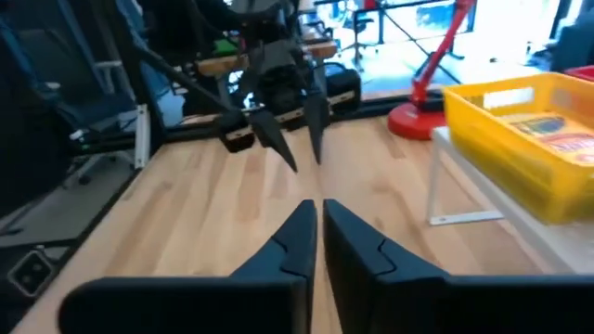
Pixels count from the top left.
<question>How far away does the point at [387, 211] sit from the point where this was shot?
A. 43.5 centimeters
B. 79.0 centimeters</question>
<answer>A</answer>
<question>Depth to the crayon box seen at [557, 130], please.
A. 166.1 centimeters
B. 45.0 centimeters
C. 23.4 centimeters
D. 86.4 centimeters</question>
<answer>C</answer>
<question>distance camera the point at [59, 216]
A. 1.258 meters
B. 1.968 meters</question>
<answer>B</answer>
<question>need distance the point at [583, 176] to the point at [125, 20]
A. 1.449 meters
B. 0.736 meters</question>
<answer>B</answer>
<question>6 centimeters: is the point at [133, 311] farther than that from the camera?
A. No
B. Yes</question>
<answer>A</answer>
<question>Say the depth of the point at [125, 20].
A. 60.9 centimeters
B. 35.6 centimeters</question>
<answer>A</answer>
